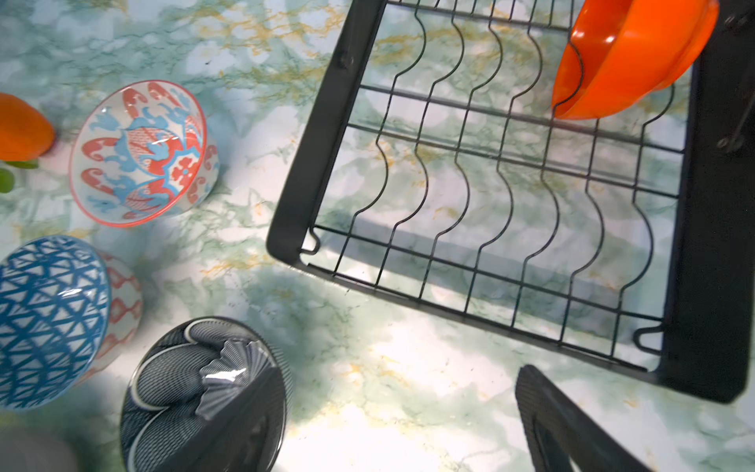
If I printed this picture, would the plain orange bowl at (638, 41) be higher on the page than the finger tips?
Yes.
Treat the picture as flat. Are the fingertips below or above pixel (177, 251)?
In the picture, the fingertips are below pixel (177, 251).
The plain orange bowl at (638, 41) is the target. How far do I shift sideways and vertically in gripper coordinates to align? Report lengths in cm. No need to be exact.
It's 14 cm to the right and 11 cm up in the gripper's frame.
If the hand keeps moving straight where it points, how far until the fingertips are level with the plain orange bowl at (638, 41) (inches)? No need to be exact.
Around 5 in forward.
